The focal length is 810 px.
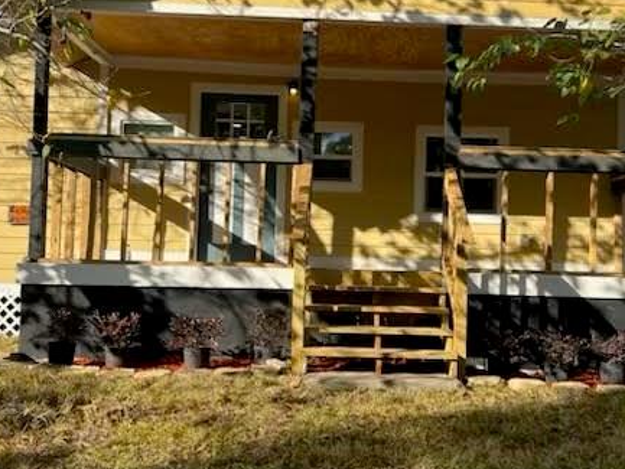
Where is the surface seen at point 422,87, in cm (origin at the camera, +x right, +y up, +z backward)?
(133, 178, -971)

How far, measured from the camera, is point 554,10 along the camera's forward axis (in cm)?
759

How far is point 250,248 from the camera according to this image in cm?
974

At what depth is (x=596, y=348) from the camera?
6.89m

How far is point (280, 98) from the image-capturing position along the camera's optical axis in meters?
9.83

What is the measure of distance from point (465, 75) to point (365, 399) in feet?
8.15

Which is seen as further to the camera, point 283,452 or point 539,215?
point 539,215

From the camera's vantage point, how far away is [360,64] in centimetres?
965

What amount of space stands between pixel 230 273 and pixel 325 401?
2.03 metres

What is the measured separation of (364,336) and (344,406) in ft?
8.11

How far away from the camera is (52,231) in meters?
9.01

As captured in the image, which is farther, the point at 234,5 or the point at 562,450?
the point at 234,5

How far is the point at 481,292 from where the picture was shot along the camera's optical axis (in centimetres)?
733

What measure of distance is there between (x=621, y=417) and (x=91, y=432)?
353cm

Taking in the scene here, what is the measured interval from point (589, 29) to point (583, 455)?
7.90 feet

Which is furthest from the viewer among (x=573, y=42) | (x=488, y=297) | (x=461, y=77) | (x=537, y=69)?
(x=537, y=69)

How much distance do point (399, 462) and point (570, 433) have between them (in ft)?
4.32

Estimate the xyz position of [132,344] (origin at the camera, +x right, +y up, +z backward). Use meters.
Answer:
(-1.59, -0.97, -7.30)

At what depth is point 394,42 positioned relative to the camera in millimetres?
8518

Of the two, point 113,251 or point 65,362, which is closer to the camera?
point 65,362

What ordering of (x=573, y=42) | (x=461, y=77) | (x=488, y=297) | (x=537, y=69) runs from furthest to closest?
(x=537, y=69)
(x=488, y=297)
(x=461, y=77)
(x=573, y=42)

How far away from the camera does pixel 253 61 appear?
969 centimetres

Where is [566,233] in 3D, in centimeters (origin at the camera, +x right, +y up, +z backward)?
(307, 2, -957)
